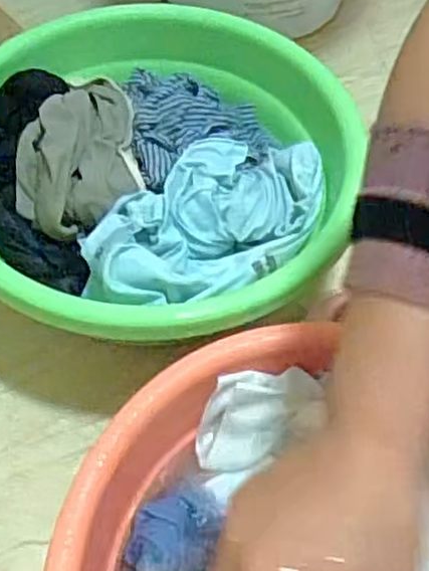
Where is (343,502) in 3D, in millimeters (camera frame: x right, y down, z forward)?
(55, 93, 327)

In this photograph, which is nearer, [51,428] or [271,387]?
[271,387]

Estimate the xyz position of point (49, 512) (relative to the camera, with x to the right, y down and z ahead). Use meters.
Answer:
(-0.125, 0.169, 0.549)

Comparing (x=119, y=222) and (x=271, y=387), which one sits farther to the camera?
(x=119, y=222)

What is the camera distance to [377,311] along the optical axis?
0.336 m

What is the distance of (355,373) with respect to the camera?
1.108ft

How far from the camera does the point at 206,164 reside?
59.3 cm

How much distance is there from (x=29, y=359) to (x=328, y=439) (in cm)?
34.3

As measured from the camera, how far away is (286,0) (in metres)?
0.811

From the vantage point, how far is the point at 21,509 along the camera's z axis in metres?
0.547

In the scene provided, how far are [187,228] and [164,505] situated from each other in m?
0.210

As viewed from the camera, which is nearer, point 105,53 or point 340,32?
point 105,53

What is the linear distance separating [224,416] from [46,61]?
0.378 metres

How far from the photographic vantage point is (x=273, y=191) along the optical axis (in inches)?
23.40

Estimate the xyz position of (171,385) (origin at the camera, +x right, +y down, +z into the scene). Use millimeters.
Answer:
(-29, 65, 479)

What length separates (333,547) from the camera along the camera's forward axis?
321 millimetres

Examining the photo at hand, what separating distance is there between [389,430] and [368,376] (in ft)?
0.082

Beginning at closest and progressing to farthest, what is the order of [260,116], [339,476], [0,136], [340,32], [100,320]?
[339,476] < [100,320] < [0,136] < [260,116] < [340,32]

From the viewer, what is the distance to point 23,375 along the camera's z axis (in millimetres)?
601

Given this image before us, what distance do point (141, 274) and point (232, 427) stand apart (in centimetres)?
13.2

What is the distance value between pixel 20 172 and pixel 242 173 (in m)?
0.191

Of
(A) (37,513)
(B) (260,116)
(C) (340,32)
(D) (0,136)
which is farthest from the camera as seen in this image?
(C) (340,32)

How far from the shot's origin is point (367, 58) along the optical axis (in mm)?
856
